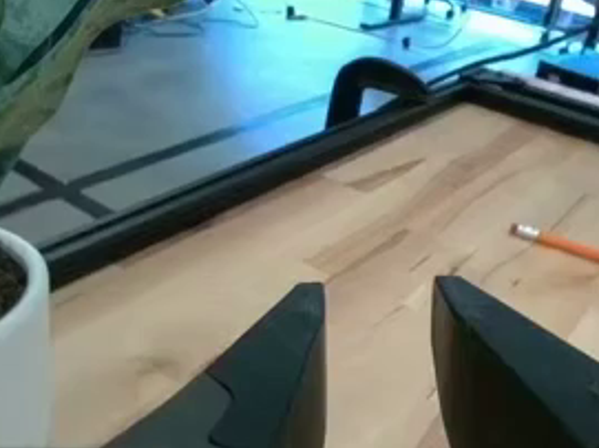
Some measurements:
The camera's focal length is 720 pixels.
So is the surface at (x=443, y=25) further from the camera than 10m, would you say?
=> No
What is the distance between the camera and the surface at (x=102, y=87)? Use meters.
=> About 3.17m.
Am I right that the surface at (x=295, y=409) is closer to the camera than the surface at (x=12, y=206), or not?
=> Yes
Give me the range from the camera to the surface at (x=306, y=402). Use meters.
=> The camera is 0.08m from the surface at (x=306, y=402).
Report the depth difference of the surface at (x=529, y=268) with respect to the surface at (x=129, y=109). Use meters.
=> Looks like -2.52m.
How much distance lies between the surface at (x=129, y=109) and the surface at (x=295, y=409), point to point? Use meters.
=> That's roughly 3.06m.
